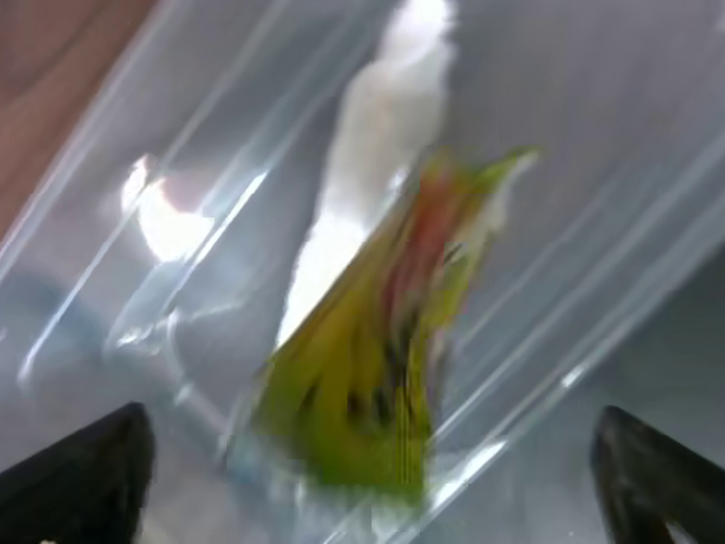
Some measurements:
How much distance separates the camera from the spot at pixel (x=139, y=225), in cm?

23.8 cm.

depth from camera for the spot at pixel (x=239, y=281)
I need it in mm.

231 mm.

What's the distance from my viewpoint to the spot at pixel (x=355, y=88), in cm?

19.0 cm.

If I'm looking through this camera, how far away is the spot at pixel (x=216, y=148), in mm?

226 mm.

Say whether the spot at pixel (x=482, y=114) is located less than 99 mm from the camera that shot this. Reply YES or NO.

NO.

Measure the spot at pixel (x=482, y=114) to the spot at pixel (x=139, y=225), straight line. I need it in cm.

16.7 cm.

